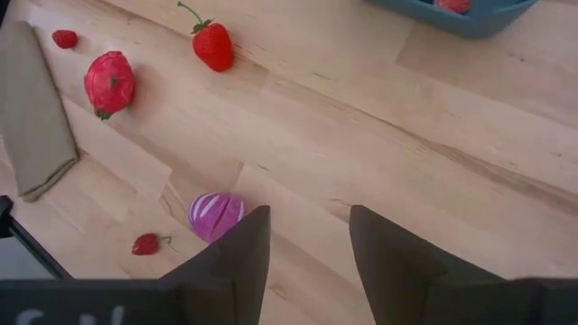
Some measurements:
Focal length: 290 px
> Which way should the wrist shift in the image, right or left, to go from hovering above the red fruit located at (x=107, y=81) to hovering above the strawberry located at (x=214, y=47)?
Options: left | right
right
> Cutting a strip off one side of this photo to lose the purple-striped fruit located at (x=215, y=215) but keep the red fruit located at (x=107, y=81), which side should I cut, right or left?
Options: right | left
right
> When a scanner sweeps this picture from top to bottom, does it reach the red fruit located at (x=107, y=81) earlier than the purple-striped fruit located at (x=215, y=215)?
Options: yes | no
yes
